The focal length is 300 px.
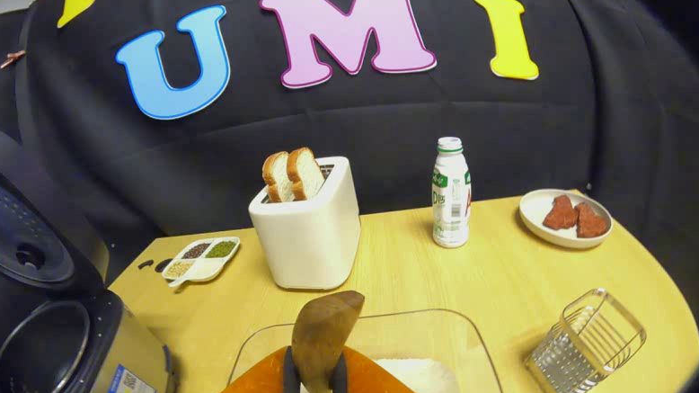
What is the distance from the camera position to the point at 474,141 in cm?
67.0

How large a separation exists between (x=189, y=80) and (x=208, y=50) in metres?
0.09

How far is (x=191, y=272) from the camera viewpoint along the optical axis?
18.15 inches

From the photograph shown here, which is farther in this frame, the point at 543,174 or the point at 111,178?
the point at 543,174

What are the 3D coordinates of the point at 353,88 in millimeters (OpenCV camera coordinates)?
(15, -277, 609)

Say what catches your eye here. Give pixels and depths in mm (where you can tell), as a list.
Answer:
- open cooker [70,360]
- small bottle [451,193]: 437 mm
- wooden spoon [325,324]: 99 mm
- wire chopstick holder [586,346]
- white toaster [307,234]: 369 mm
- wooden table [500,279]: 376 mm

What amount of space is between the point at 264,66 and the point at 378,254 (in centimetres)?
51.5

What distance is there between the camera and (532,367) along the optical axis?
207 millimetres

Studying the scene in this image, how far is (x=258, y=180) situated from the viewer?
672 mm

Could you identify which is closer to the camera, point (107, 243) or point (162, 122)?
point (162, 122)

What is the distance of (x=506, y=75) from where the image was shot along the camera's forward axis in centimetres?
60.1

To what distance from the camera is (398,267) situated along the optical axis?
17.90 inches

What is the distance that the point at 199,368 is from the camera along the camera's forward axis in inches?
10.53

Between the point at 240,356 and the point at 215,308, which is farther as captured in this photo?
the point at 215,308

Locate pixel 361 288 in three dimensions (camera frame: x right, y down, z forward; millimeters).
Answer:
(21, 157, 417)

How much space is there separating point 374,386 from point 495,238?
0.47 metres

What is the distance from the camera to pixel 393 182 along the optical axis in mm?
704
